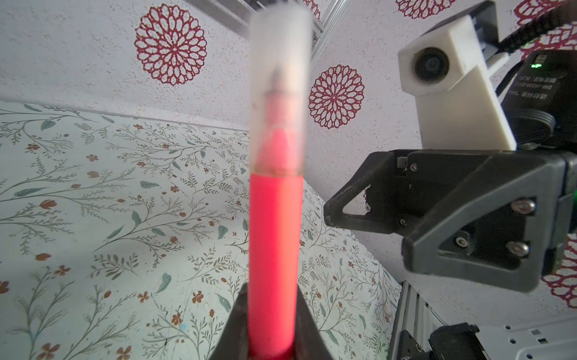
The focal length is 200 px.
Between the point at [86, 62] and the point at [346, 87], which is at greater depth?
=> the point at [346, 87]
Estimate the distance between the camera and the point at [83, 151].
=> 35.8 cm
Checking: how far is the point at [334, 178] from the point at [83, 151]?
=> 69.5 cm
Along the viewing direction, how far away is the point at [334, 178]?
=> 75.8 cm
